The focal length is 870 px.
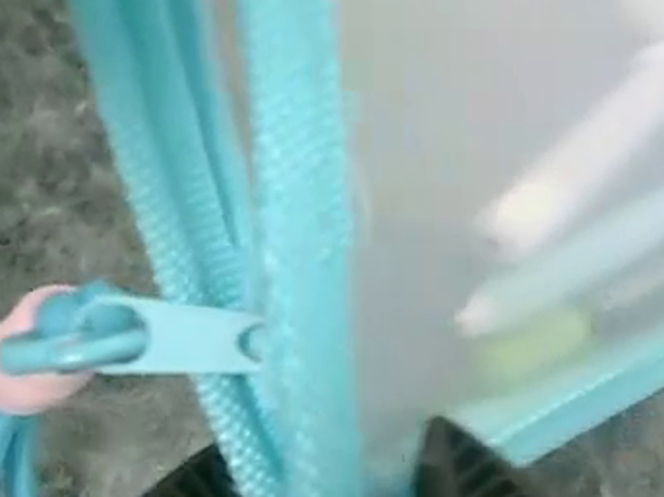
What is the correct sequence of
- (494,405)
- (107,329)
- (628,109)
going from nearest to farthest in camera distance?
1. (107,329)
2. (494,405)
3. (628,109)

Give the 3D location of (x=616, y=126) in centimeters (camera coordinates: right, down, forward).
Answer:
(6.4, -2.8, 19.5)

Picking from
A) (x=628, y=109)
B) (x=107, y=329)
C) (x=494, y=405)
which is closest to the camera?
(x=107, y=329)

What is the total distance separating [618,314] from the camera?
0.640 ft

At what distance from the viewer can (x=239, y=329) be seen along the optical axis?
110 mm

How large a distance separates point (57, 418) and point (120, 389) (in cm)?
1.3

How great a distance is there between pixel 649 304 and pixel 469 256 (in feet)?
0.175

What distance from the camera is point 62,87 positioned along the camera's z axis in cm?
18.3

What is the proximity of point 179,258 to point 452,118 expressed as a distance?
0.078m

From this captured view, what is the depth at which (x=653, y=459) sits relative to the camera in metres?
0.209

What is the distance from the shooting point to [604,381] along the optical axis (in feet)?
0.627

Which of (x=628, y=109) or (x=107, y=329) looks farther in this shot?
(x=628, y=109)

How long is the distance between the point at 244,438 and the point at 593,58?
126 mm

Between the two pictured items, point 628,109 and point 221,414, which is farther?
point 628,109

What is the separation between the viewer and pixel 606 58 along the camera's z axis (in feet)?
0.636

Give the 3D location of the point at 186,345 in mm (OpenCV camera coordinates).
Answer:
(-18, 12, 108)

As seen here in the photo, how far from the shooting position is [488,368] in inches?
6.93

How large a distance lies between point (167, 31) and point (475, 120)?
7.8cm

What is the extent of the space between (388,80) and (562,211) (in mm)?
51

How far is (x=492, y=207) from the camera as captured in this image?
0.179m

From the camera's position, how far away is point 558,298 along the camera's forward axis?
0.617ft

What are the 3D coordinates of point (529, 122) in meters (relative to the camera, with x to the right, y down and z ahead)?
(0.042, -0.027, 0.185)
